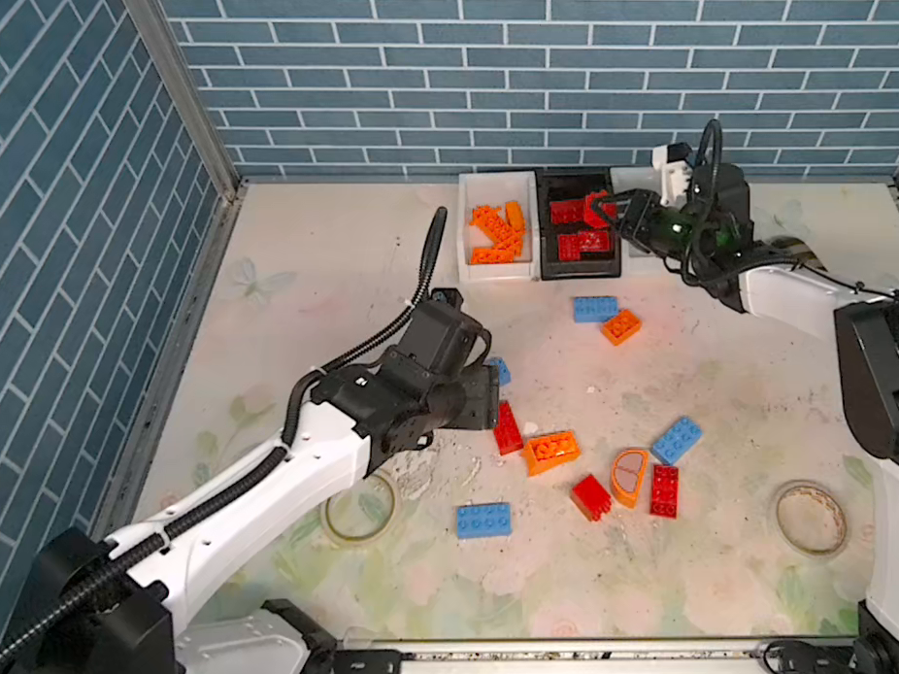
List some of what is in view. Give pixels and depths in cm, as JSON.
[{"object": "orange arch lego", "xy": [628, 464], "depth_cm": 88.3}, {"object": "blue lego", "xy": [491, 520], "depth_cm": 85.3}, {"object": "blue lego near bins", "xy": [599, 308], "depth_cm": 104.7}, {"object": "blue lego", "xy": [682, 437], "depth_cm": 92.5}, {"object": "red lego beside arch", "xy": [664, 497], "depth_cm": 87.0}, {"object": "red lego", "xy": [592, 498], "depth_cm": 86.7}]
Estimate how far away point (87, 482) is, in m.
0.896
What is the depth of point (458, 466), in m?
0.912
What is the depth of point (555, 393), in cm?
97.4
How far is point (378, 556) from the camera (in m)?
0.843
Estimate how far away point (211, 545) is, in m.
0.451
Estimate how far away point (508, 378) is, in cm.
98.2
